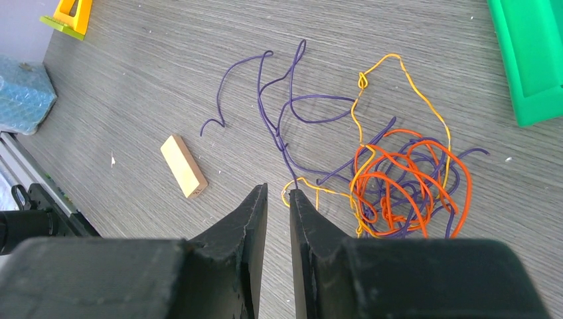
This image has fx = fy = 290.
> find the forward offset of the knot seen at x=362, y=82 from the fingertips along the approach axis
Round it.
12 cm
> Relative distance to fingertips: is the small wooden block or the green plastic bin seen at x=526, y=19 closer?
The green plastic bin
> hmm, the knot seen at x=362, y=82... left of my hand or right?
Right
